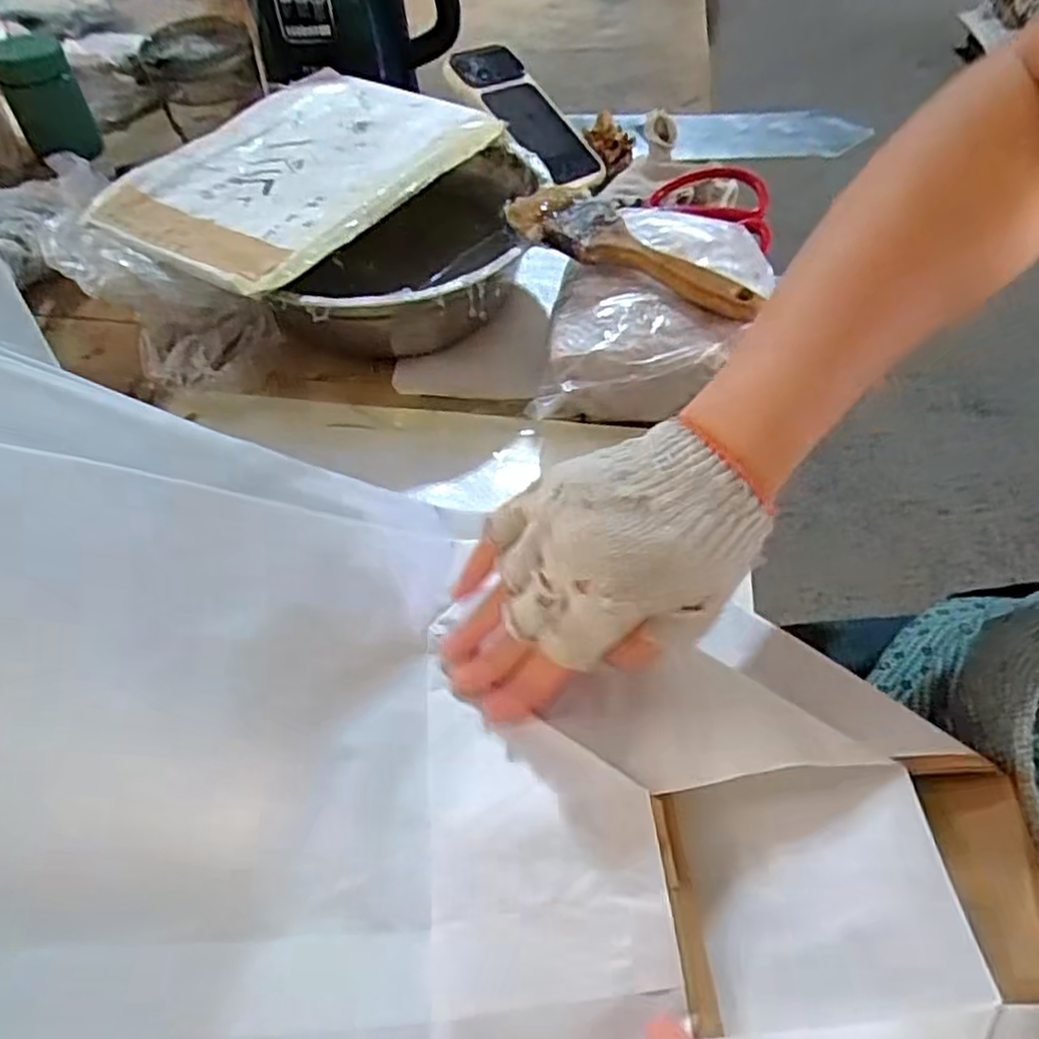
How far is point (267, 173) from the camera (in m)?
0.499
